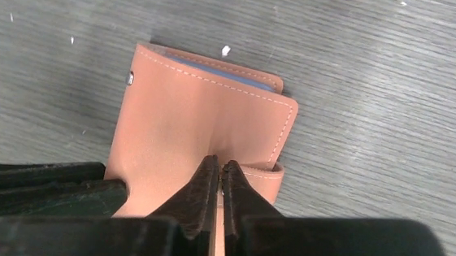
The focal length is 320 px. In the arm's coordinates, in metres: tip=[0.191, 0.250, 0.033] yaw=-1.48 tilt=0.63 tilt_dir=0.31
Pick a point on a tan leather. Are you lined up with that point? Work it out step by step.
Tan leather: pixel (184, 113)
Where the gripper would land if it went straight down: (220, 167)
Offset right in the picture ≈ -0.017 m
Offset up in the picture ≈ 0.026 m
Picture right, in the arm's axes = (cos(yaw), sin(yaw)) = (cos(-1.48), sin(-1.48)) = (0.091, -0.996)
Picture up, in the arm's axes = (-sin(yaw), cos(yaw)) = (0.996, 0.091)
Move = offset right * picture right + offset up * picture up = -0.017 * (0.091, -0.996) + 0.026 * (0.996, 0.091) = (0.024, 0.019) m
Target = tip + move = (0.191, 0.250) + (0.024, 0.019) = (0.215, 0.269) m
Length of the move = sqrt(0.024^2 + 0.019^2) = 0.031 m
Lined up (within 0.02 m)? 0.031 >= 0.02, so no
